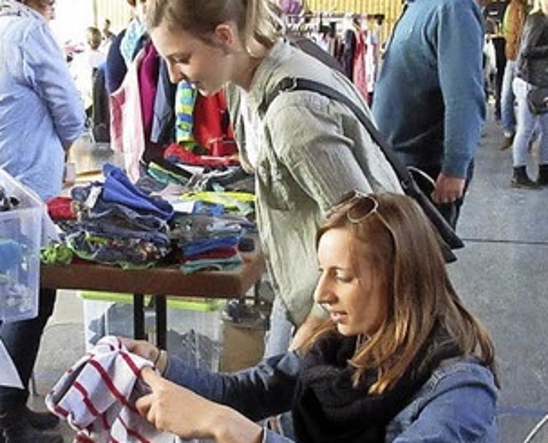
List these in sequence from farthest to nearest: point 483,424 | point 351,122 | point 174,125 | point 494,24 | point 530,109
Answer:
point 494,24
point 530,109
point 174,125
point 351,122
point 483,424

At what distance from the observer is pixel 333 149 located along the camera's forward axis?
7.47 ft

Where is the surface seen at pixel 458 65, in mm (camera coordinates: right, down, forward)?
(589, -494, 3490)

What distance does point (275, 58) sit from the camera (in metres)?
2.42

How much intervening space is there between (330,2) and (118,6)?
11.6 feet

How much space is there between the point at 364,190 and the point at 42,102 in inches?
63.8

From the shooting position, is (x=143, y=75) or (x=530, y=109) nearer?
(x=143, y=75)

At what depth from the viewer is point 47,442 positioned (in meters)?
3.40

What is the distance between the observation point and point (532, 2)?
34.3ft

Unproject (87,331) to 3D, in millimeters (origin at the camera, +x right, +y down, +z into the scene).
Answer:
(-694, 412, 4024)

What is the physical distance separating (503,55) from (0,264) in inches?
404

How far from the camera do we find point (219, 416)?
1.58 meters

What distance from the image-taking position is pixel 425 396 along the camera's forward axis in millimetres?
1698

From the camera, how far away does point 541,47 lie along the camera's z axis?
8.41 meters

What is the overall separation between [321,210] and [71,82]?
4.96 feet

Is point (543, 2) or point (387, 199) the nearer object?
point (387, 199)

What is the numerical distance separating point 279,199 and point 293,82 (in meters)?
0.26

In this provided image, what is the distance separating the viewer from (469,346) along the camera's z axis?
68.6 inches

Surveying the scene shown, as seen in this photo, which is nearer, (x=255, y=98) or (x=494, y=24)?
(x=255, y=98)

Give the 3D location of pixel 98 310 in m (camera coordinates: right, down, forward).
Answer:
(-0.65, 0.33, 4.01)

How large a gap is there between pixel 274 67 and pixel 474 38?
1.33 metres

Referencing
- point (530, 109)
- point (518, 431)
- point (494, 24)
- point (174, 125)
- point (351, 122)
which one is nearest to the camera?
point (351, 122)

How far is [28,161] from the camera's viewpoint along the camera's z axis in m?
3.51
